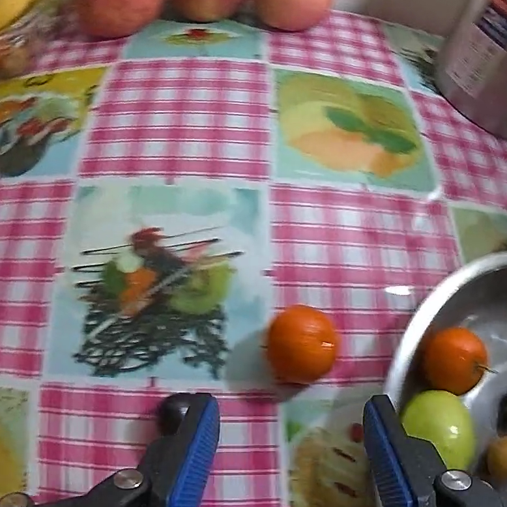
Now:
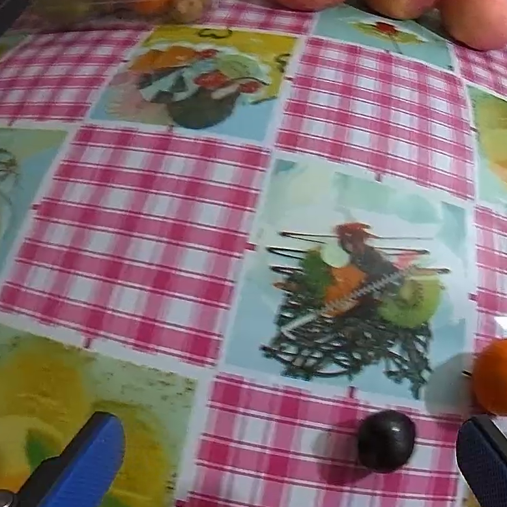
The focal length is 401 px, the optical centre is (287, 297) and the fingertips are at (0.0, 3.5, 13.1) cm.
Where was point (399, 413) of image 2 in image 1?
[193, 394]
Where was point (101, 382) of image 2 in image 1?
out of view
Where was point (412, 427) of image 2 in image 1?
[210, 406]
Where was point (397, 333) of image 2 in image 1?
[191, 321]
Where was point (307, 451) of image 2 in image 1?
[121, 440]
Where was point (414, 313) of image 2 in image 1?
[204, 299]
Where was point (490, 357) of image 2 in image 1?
[274, 327]
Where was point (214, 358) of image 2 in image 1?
[38, 370]
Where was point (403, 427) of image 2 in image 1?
[191, 406]
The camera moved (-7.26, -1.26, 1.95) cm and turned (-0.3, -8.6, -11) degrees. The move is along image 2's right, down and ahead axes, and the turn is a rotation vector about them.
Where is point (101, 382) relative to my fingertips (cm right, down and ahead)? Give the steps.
Same point in image 1: out of view, so can't triangulate
Depth by eye ≈ 16.4 cm
Right of the camera ≈ -8.3 cm
Down from the camera ≈ 3.8 cm
Offset = (right, down, depth) − fingertips = (-8.3, 3.8, 16.4) − (0.0, 3.5, 13.1) = (-8.3, 0.3, 3.3) cm
Between the fingers? no
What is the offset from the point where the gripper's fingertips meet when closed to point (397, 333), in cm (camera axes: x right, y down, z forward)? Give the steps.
Same point in image 1: (191, 321)
Lens distortion: small
With the camera's turn undone = (191, 321) rotated by (0.3, 8.6, 11) degrees = (250, 306)
Parallax in x = 250 − 397 = -147 px
Pixels from centre = 250 − 287 = -37 px
Depth = (focal length × move right − pixels from centre × move ahead) / parallax = (401 × (-7.26) − (-37) × 1.95) / (-147) = (-2911.26 − (-72.15)) / (-147) = -2839.11 / (-147) = 19.3 cm
Right of the camera ≈ 5.5 cm
Down from the camera ≈ 1.8 cm
Offset = (right, down, depth) − fingertips = (5.5, 1.8, 19.3) − (0.0, 3.5, 13.1) = (5.5, -1.7, 6.2) cm
Between the fingers? no
